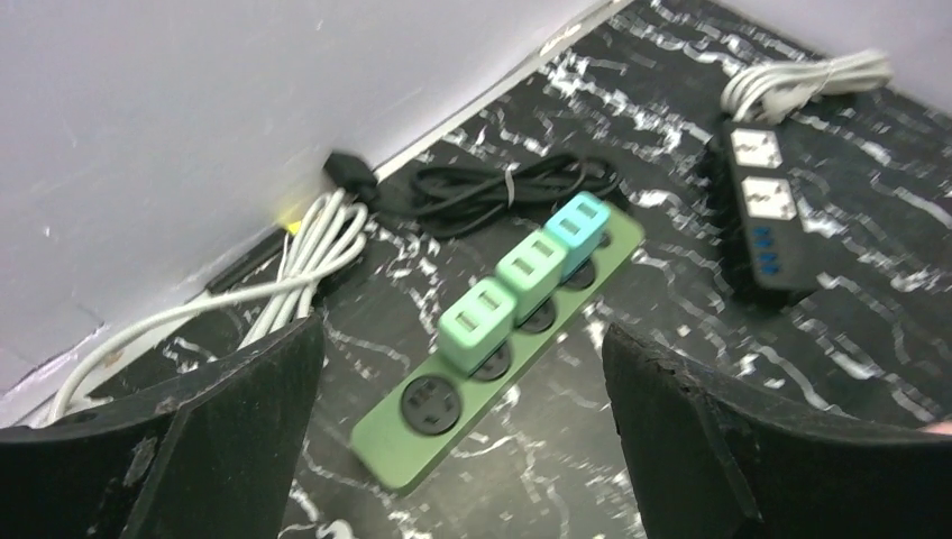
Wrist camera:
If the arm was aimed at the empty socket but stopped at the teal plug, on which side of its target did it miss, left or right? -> right
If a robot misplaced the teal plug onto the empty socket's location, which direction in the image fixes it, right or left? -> right
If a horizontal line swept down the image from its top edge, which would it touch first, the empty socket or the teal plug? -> the teal plug
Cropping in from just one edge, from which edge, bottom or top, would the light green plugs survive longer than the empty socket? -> bottom
